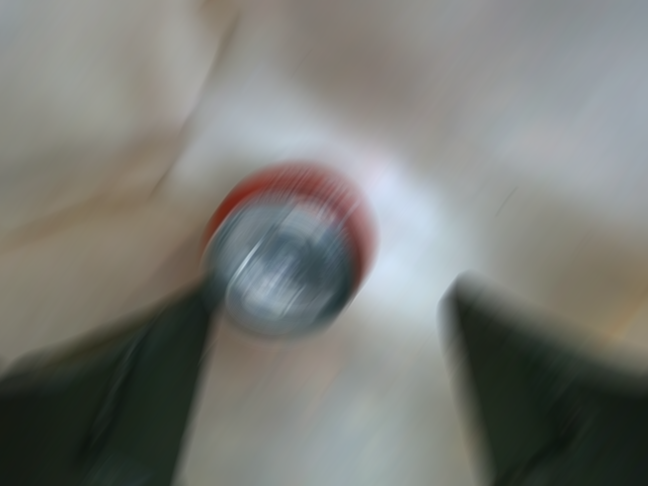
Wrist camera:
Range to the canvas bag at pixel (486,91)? 0.166m
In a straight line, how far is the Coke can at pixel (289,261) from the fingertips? 0.027m
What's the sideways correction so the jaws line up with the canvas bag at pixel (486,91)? Right: 0.065m
